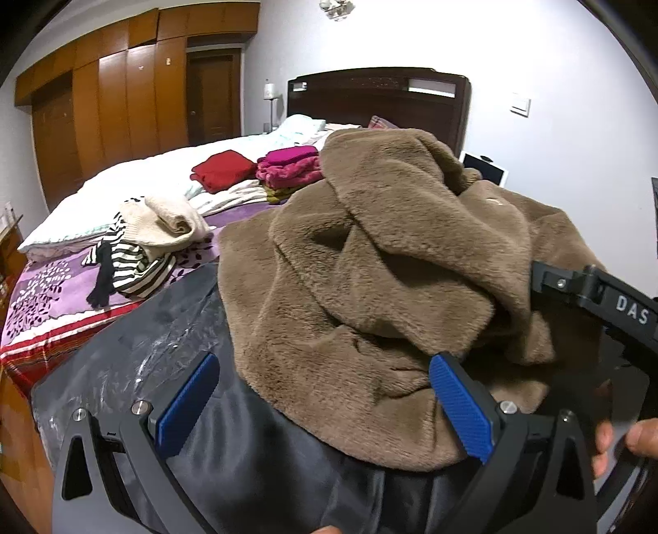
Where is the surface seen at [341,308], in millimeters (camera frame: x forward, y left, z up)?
(145, -10, -16)

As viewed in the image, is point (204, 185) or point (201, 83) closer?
point (204, 185)

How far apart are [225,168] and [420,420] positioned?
1085 millimetres

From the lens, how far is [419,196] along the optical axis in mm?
124

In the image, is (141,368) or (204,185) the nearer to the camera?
(141,368)

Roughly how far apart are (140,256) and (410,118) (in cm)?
132.6

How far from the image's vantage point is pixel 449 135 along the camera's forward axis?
3.029 feet

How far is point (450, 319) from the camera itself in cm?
11.3

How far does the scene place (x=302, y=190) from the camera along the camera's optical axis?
0.615 feet

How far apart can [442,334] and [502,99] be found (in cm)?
117.8

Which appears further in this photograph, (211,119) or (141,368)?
(211,119)

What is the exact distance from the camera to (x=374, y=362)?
0.428 feet

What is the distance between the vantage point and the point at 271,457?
114 millimetres

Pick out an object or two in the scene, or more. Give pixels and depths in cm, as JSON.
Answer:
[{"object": "dark sheet", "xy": [230, 464], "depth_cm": 10.7}]

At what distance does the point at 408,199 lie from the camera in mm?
125

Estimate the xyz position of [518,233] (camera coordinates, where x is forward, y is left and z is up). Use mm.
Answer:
(117, -117, 28)

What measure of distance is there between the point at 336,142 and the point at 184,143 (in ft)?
10.448

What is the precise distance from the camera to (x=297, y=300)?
0.155 meters
